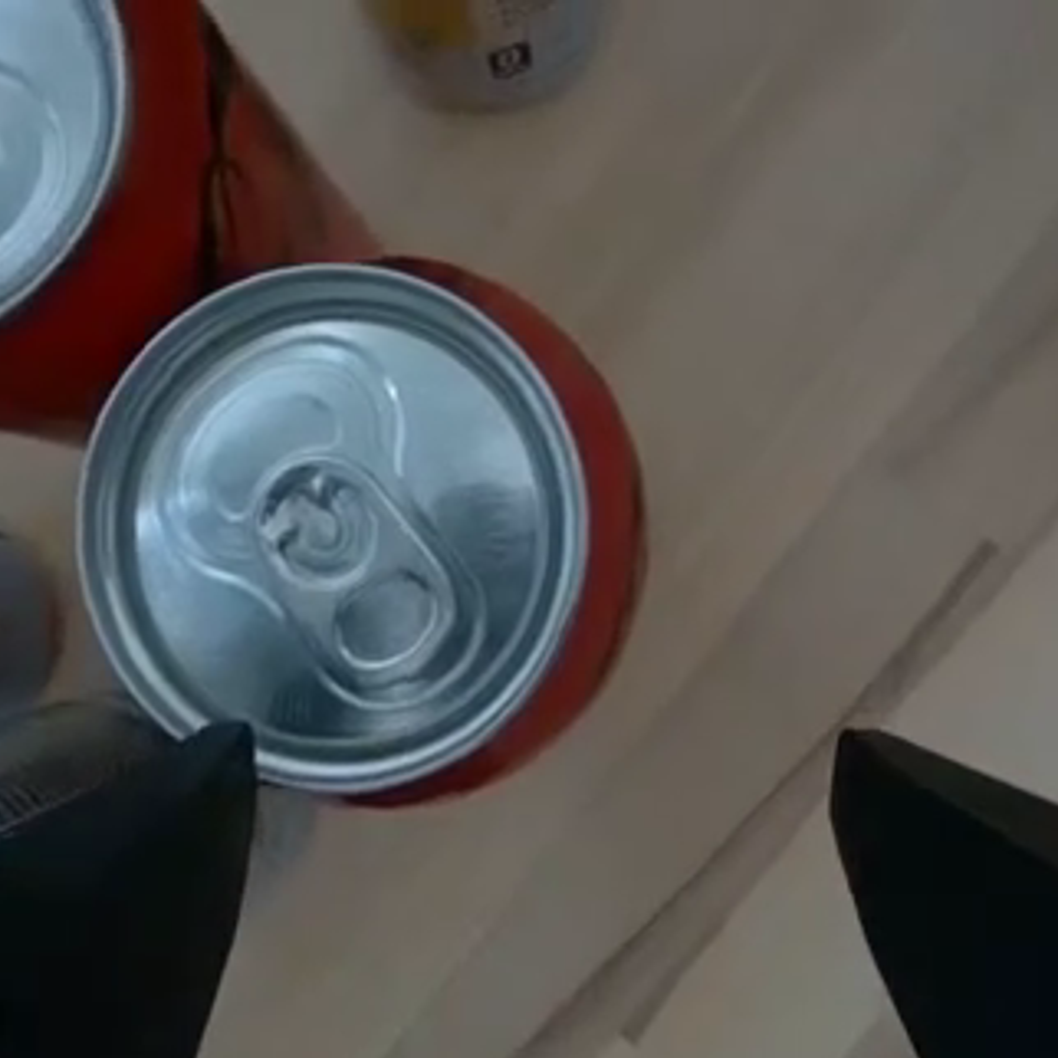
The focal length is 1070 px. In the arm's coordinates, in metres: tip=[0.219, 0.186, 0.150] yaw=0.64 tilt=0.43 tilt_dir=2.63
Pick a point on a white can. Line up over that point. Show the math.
White can: pixel (507, 64)
Going straight down, the gripper lands at: (619, 712)
Offset right in the picture ~ -0.019 m
Offset up in the picture ~ 0.127 m
Picture right, in the arm's axes = (cos(yaw), sin(yaw)) = (cos(0.64), sin(0.64)) = (0.802, 0.597)
Picture up, in the arm's axes = (-sin(yaw), cos(yaw)) = (-0.597, 0.802)
Move = offset right * picture right + offset up * picture up = -0.019 * (0.802, 0.597) + 0.127 * (-0.597, 0.802) = (-0.091, 0.091) m
Goal = tip + move = (0.219, 0.186) + (-0.091, 0.091) = (0.128, 0.277) m
Length of the move = sqrt((-0.091)**2 + 0.091**2) = 0.129 m
Lined up before moving (within 0.02 m)? 0.129 >= 0.02, so no
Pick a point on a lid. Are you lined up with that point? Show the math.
Lid: pixel (333, 487)
Going straight down, the gripper lands at: (619, 712)
Offset right in the picture ~ -0.023 m
Offset up in the picture ~ 0.032 m
Picture right, in the arm's axes = (cos(yaw), sin(yaw)) = (cos(0.64), sin(0.64)) = (0.802, 0.597)
Picture up, in the arm's axes = (-sin(yaw), cos(yaw)) = (-0.597, 0.802)
Move = offset right * picture right + offset up * picture up = -0.023 * (0.802, 0.597) + 0.032 * (-0.597, 0.802) = (-0.038, 0.012) m
Goal = tip + move = (0.219, 0.186) + (-0.038, 0.012) = (0.181, 0.198) m
Length of the move = sqrt((-0.038)**2 + 0.012**2) = 0.040 m
Lined up (within 0.02 m)? 0.040 >= 0.02, so no
